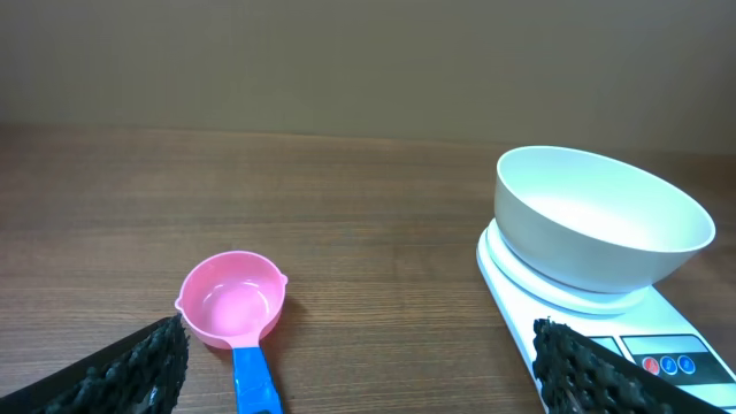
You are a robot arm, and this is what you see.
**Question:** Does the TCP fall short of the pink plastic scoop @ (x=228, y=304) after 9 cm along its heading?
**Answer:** yes

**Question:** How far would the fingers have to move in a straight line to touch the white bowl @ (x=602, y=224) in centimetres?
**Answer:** It measures 36 cm.

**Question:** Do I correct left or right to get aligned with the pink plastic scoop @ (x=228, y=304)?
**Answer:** That's left.

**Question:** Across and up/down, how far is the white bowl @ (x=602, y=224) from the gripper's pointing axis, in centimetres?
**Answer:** The sideways and vertical offset from the gripper's axis to the white bowl @ (x=602, y=224) is 24 cm to the right and 11 cm down.

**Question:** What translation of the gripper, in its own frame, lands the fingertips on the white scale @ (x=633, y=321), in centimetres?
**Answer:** The TCP reaches the white scale @ (x=633, y=321) after a tool-frame translation of 22 cm to the right, 14 cm down and 16 cm forward.

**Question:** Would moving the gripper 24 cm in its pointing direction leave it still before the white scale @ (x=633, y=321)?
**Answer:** no

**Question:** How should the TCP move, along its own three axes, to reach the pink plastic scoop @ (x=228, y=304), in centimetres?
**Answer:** It's 11 cm to the left, 13 cm down and 16 cm forward in the gripper's frame.

